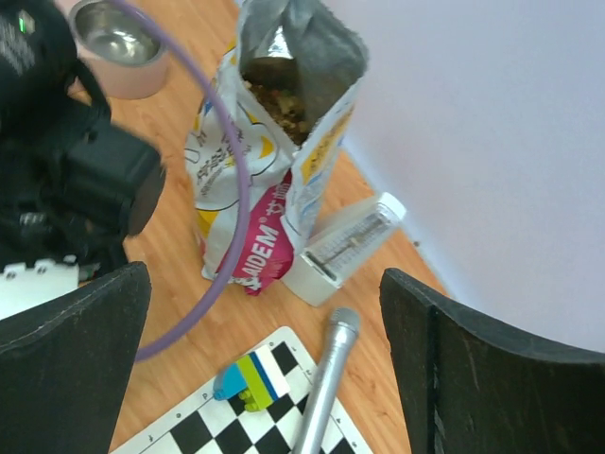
distance to the point at 527,188 minus distance to the point at 145,393: 19.4 cm
3D dist the point at 416,340 to the point at 527,188: 62.4 cm
deeper of the point at 494,358 and the point at 237,274: the point at 237,274
depth reading for the point at 375,130: 77.2 cm
depth order the point at 528,163 vs the point at 416,340 - farther: the point at 528,163
distance the point at 145,393 to the point at 375,130: 58.5 cm
